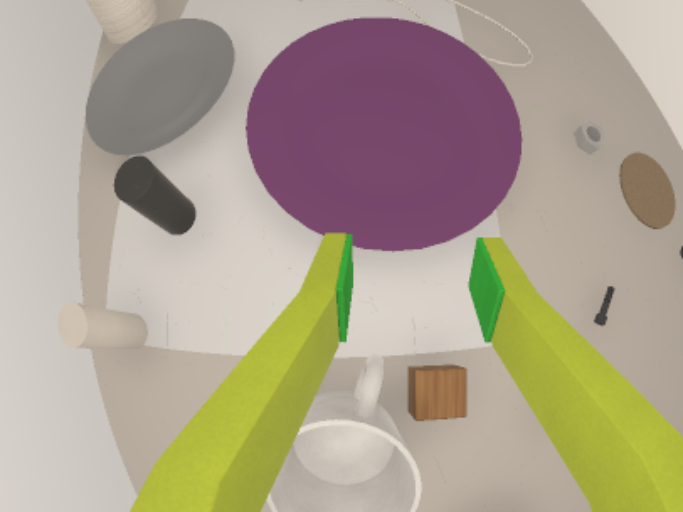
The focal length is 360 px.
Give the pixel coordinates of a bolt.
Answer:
(604, 307)

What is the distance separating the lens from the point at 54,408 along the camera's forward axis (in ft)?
1.138

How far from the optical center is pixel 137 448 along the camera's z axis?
264mm

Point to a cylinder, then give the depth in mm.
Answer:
[153,196], 233 mm

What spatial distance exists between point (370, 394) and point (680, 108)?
0.631 meters

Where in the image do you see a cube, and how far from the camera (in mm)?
(436,391), 238 mm

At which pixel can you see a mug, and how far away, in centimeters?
(347,470), 25.7 centimeters

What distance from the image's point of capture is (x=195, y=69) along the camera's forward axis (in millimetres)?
339

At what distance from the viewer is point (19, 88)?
35.7cm

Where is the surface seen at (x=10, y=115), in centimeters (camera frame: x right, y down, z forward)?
(-50.5, -17.1, 34.4)

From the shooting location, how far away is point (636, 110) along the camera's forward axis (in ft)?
1.087

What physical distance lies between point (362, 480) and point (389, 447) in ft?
0.123

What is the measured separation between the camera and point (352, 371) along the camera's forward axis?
0.279 metres

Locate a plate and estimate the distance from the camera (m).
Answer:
(384, 133), 0.318 m

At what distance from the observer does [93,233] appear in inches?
12.04

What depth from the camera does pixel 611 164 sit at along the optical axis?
31.4 centimetres

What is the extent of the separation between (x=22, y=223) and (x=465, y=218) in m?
0.571

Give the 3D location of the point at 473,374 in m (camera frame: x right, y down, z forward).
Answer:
(0.106, 0.102, 0.275)

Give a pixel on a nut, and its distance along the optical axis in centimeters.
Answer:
[594, 135], 31.3 centimeters
